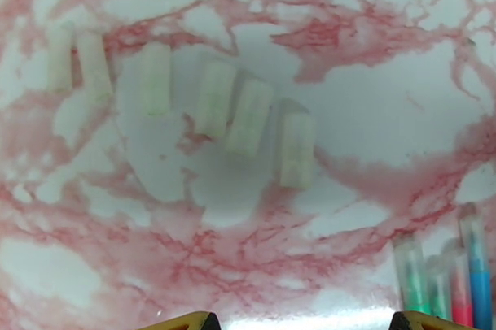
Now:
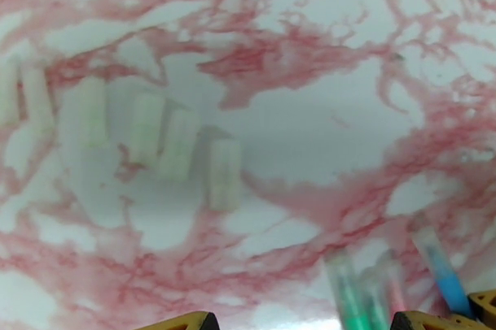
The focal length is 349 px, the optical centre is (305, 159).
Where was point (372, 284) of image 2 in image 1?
[438, 273]
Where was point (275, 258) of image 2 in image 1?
[343, 240]
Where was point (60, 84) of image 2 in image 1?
[120, 50]
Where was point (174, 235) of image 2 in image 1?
[239, 212]
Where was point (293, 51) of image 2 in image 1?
[369, 28]
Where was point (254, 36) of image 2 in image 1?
[329, 10]
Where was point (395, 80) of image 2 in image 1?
[467, 65]
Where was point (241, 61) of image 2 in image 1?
[316, 35]
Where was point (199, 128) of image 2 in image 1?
[271, 101]
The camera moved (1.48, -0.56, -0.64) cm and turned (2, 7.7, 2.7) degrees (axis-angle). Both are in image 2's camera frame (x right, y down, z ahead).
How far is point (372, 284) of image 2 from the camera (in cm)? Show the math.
Match in image 1: (438, 273)
Lens distortion: too large to triangulate
Depth ≈ 20.6 cm
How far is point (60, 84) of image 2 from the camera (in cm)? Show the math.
Match in image 1: (120, 50)
Lens distortion: too large to triangulate
Depth ≈ 15.3 cm
